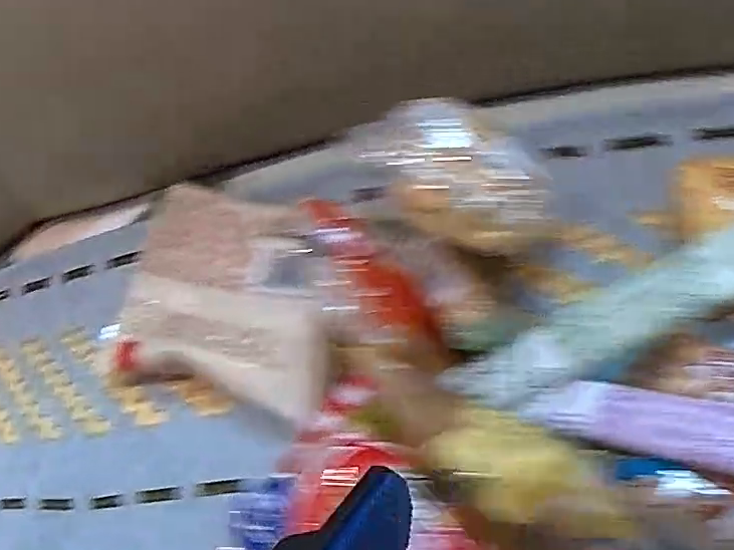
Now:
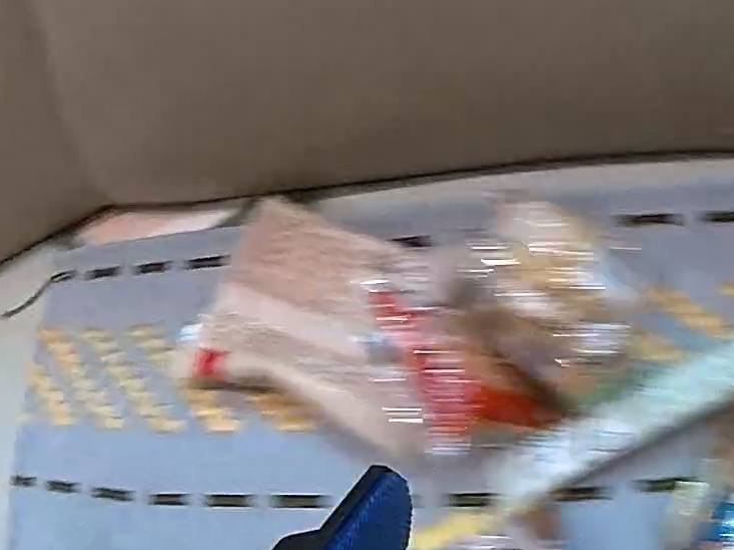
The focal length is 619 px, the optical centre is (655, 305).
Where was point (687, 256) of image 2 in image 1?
[597, 189]
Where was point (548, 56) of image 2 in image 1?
out of view
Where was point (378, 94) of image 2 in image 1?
[267, 63]
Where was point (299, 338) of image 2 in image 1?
[205, 318]
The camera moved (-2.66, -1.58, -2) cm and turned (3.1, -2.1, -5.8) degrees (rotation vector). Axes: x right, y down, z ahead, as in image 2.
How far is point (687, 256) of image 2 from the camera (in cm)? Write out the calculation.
Match in image 1: (597, 189)
Lens distortion: small
With the camera's turn undone = (597, 189) rotated by (-3.1, 2.1, 5.8) degrees = (630, 219)
Disparity in x = 630 - 687 = -57 px
Pixels from centre = 630 - 655 = -25 px
Depth = (focal length * move right - pixels from centre * move ahead) / disparity = (619 * (-2.66) - (-25) * (-2)) / (-57) = (-1646.54 - 50) / (-57) = -1696.54 / (-57) = 29.8 cm
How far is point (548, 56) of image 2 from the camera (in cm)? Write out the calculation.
Match in image 1: out of view, so can't triangulate
Depth by eye ≈ 26.1 cm
